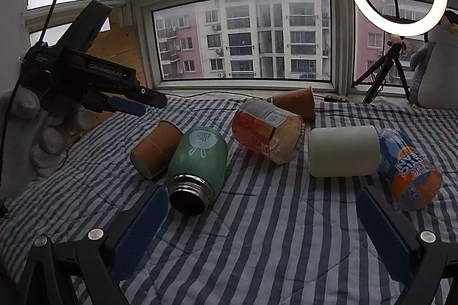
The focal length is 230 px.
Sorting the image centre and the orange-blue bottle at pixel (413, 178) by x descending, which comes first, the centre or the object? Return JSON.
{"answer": "the object"}
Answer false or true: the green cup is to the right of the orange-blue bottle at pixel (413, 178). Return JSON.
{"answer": "false"}
